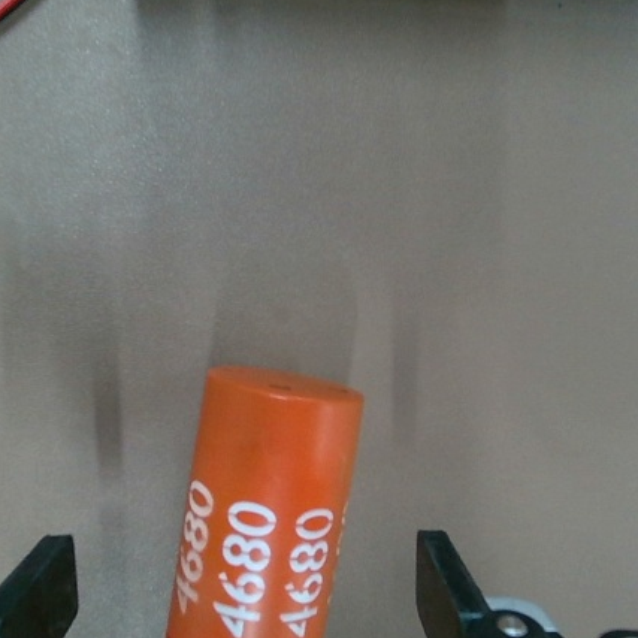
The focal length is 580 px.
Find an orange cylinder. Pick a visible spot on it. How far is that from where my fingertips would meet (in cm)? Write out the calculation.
Where the fingertips would meet: pixel (249, 546), depth ≈ 16.4 cm
Orange cylinder: pixel (269, 486), depth ≈ 14.6 cm
Ahead = object depth - fingertip depth = 14.6 - 16.4 = -1.8 cm
Right of the fingertips ≈ 0.6 cm
Down from the fingertips ≈ -2.2 cm
Distance = √(ahead² + right² + down²) = √((-1.8)² + 0.6² + (-2.2)²) = 2.9 cm
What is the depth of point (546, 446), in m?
0.200
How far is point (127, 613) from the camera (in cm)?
18.5
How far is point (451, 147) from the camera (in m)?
0.189
